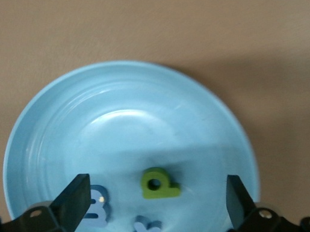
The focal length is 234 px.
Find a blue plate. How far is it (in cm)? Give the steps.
Location: (50, 127)
Endpoints: (5, 151), (252, 151)
Size in the image = 252 - 5 = 247 px
Actual size ≈ 18.9 cm
Distance = focal length * actual size / size in the image = 234 * 18.9 / 247 = 17.9 cm
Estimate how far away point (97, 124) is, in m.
0.196
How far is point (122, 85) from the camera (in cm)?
18.6
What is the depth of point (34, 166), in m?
0.197
